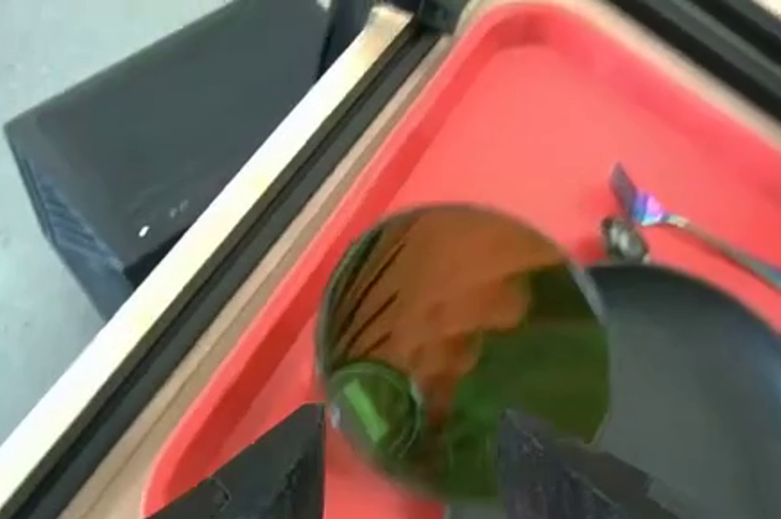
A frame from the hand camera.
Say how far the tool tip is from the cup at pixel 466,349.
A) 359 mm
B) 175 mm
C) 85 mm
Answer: C
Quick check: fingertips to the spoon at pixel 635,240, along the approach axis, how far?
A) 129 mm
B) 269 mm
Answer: B
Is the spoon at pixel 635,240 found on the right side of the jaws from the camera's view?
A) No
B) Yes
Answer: B
